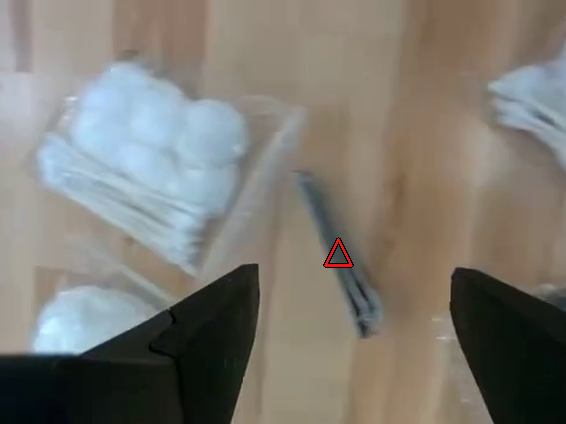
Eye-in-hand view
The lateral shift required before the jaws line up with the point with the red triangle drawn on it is 3 millimeters left.
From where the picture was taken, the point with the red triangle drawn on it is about 168 millimeters away.
